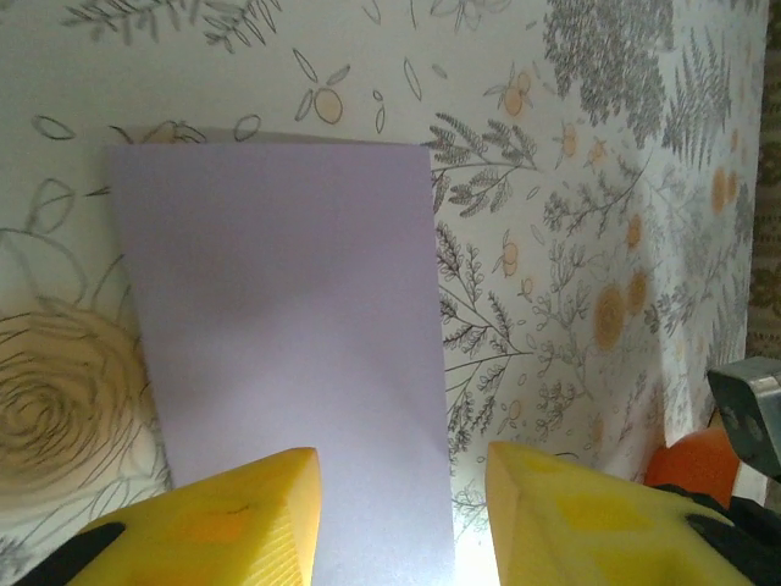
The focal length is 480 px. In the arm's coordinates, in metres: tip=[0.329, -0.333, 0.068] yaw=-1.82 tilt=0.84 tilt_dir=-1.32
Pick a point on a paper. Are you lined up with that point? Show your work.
Paper: pixel (281, 318)
Where the gripper would land if it went straight down: (277, 411)
Gap right in the picture ≈ 0.002 m
Gap up in the picture ≈ 0.025 m
Picture right, in the arm's axes = (cos(yaw), sin(yaw)) = (cos(-1.82), sin(-1.82)) = (-0.247, -0.969)
Picture up, in the arm's axes = (-sin(yaw), cos(yaw)) = (0.969, -0.247)
Move = gap right × picture right + gap up × picture up = 0.002 × (-0.247, -0.969) + 0.025 × (0.969, -0.247) = (0.024, -0.008) m
Target = tip + move = (0.329, -0.333) + (0.024, -0.008) = (0.353, -0.341) m
Distance to move = √(0.024² + (-0.008)²) = 0.025 m
Lined up (within 0.02 m)? 0.025 ≥ 0.02, so no
